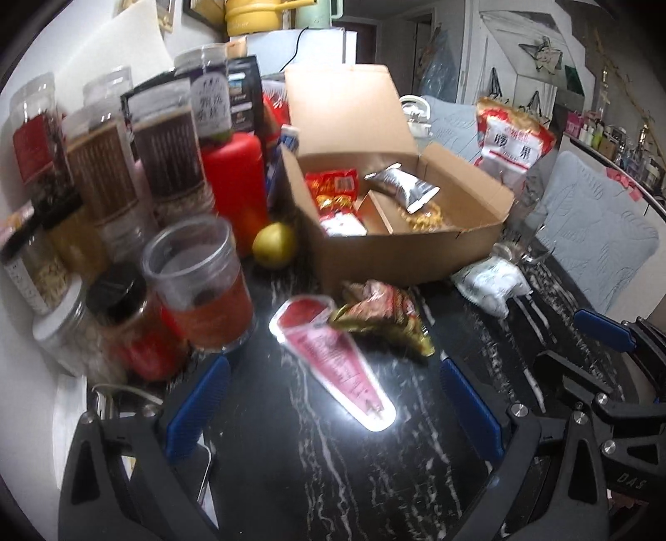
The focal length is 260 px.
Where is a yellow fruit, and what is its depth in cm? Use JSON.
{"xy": [274, 244], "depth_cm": 28.2}
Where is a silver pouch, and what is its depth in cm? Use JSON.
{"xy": [400, 185], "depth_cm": 36.7}
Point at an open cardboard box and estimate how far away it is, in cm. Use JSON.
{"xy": [396, 250], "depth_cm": 24.6}
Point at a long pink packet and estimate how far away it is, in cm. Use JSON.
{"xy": [337, 358], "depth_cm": 22.4}
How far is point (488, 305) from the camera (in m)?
0.25
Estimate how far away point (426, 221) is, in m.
0.36
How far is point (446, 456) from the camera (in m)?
0.16
